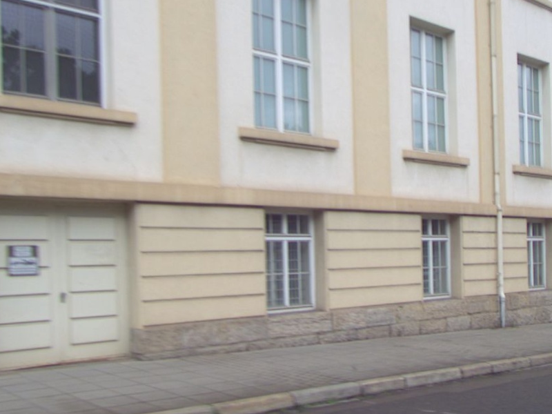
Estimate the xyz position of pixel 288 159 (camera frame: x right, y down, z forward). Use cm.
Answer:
(24, -88, 1333)

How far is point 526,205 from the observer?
59.5ft

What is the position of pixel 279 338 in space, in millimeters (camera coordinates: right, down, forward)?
(66, 2366, 12647)

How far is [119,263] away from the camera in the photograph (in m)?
11.3

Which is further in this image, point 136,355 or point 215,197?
point 215,197

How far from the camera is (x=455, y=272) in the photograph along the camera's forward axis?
16.6 metres

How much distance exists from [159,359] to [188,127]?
3777 millimetres

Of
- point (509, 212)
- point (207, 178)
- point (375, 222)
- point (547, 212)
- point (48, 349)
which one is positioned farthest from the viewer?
point (547, 212)

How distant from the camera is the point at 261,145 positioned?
13.0 meters

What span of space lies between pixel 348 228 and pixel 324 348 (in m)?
2.79

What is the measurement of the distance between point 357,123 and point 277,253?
125 inches

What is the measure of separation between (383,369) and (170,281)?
3.80 meters

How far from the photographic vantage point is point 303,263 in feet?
46.5

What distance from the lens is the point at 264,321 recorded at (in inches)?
490

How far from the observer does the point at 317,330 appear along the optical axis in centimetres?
1324

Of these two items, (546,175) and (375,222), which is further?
(546,175)

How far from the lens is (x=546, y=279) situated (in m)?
19.4

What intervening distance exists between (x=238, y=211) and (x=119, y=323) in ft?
9.28

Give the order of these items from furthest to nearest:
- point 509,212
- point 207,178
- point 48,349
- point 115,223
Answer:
1. point 509,212
2. point 207,178
3. point 115,223
4. point 48,349

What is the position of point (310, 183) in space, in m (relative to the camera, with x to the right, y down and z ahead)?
(0.69, -0.45, 13.68)

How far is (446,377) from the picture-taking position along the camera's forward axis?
10.0 metres

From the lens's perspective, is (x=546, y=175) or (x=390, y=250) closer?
(x=390, y=250)

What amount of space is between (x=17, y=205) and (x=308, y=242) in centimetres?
590
